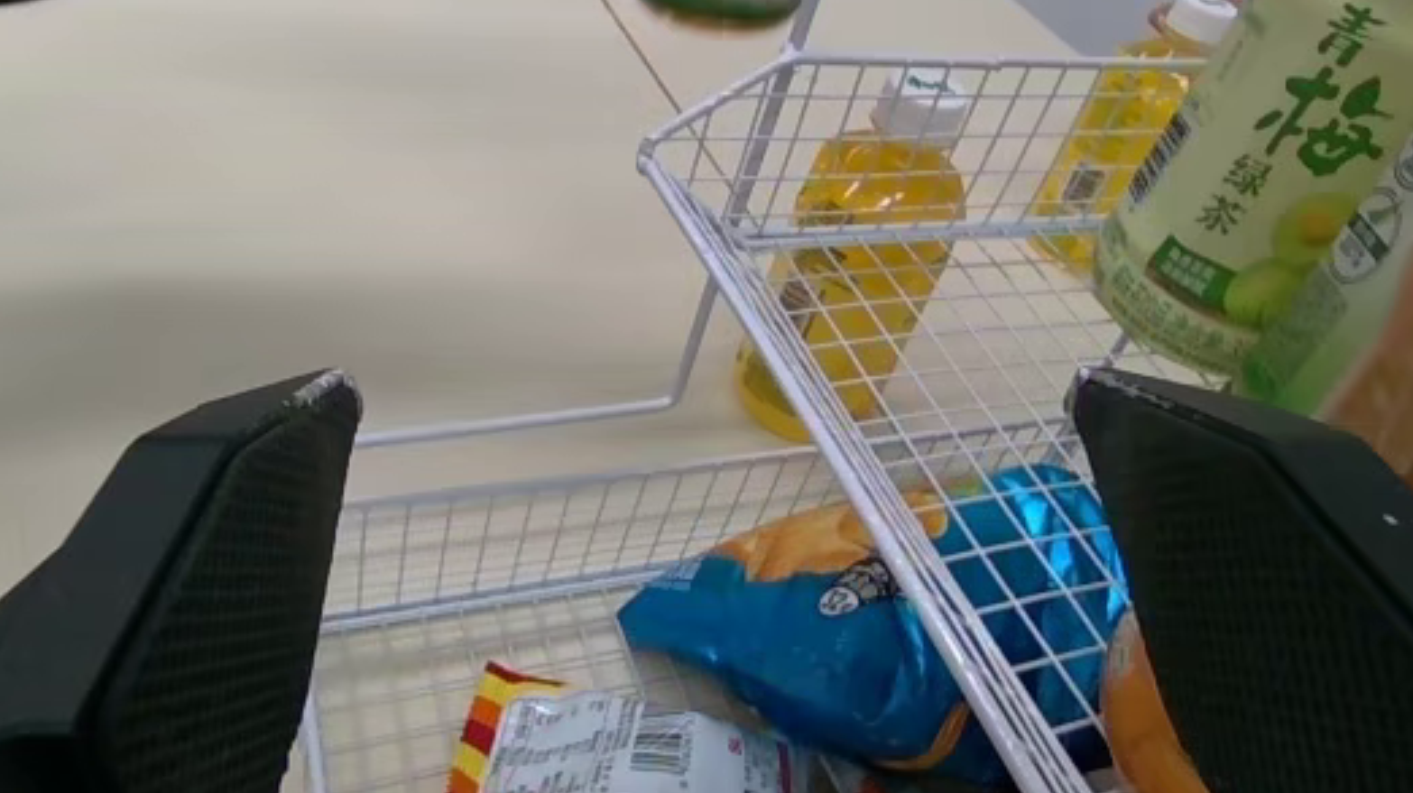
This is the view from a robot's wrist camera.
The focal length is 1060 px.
Q: Which way, left or right, should the green-capped bottle be dragged across the image to reach the white cap at pixel (921, 109)?
A: left
Q: The gripper's maximum opening is 6.7 centimeters. Is the white cap at pixel (921, 109) narrow enough to go between the fingers?
A: yes
Q: Using the green-capped bottle as the baseline, is the white cap at pixel (921, 109) farther from the camera or closer to it?
A: farther
